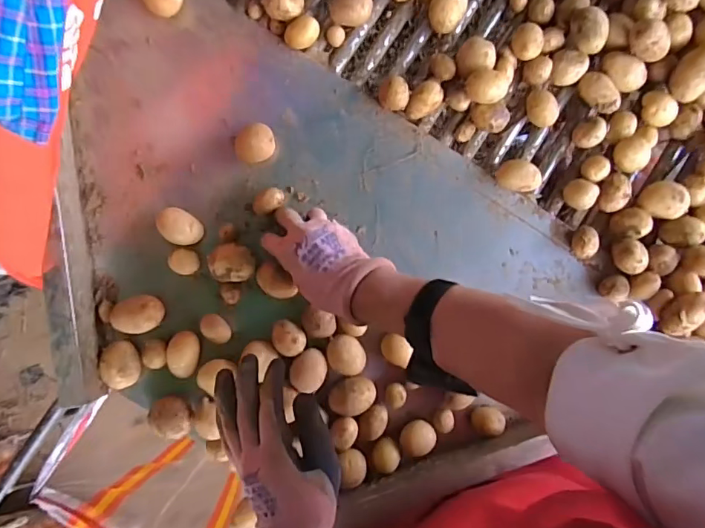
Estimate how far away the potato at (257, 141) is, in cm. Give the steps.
Edges: (233, 143), (276, 143)
Real size: about 4.7 cm
Size in the image = 276 - 233 = 43 px
Focal length: about 480 px
Depth = focal length * real size / size in the image = 480 * 4.7 / 43 = 52.5 cm
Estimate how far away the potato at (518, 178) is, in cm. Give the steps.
Edges: (494, 176), (542, 176)
Real size: about 5.5 cm
Size in the image = 542 - 494 = 48 px
Depth = focal length * real size / size in the image = 480 * 5.5 / 48 = 55.0 cm
